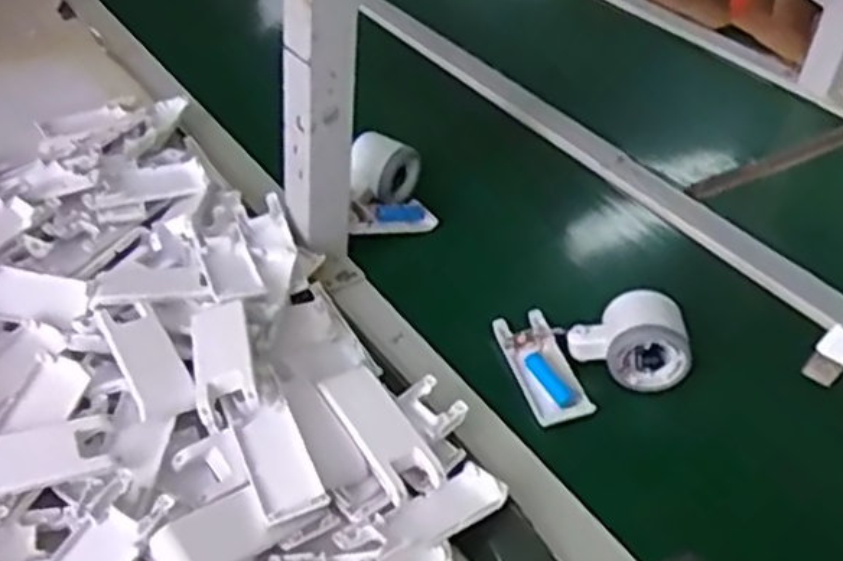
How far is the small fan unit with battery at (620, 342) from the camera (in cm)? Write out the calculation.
Edges: (513, 374), (687, 328)
Real size ≈ 13.4 cm
Size in pixels = √((687 - 513)² + (374 - 328)²) = 180 px
Focal length ≈ 890 px
Depth = focal length · real size / size in pixels = 890 · 13.4 / 180 = 66.3 cm
